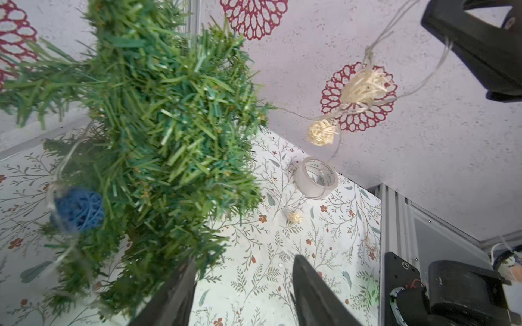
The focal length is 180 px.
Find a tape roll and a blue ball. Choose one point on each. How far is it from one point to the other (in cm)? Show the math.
Tape roll: pixel (316, 172), depth ≈ 48.9 cm
Blue ball: pixel (80, 209), depth ≈ 13.0 cm
Gap across the image ≈ 30.1 cm
Depth gap = 48.9 − 13.0 = 35.9 cm
Total distance = √(gap across the image² + depth gap²) = √(30.1² + 35.9²) = 46.8 cm
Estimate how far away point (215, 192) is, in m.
0.124
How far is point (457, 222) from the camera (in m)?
0.508
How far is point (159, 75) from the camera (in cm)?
11.4
